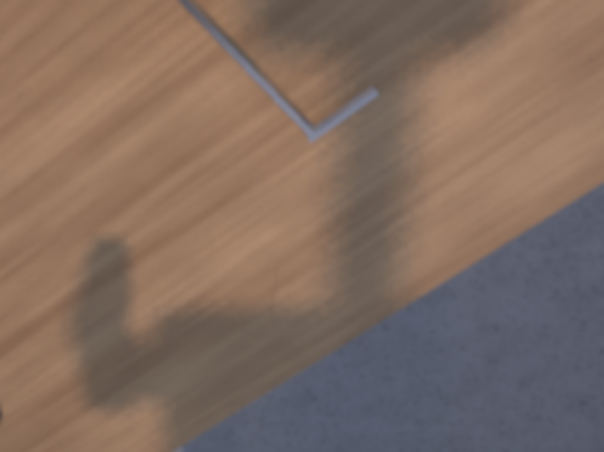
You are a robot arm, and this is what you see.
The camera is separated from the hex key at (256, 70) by 19.0 cm.
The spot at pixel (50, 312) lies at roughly 23.4 cm from the camera.
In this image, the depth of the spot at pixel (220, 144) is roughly 20.5 cm.
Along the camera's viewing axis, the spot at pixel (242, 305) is 24.0 cm out.
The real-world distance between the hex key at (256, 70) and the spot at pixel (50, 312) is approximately 9.5 cm.
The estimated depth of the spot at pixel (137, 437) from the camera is 27.0 cm.
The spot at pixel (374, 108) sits 20.3 cm from the camera.
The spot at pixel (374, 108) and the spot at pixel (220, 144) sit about 4.0 cm from each other.
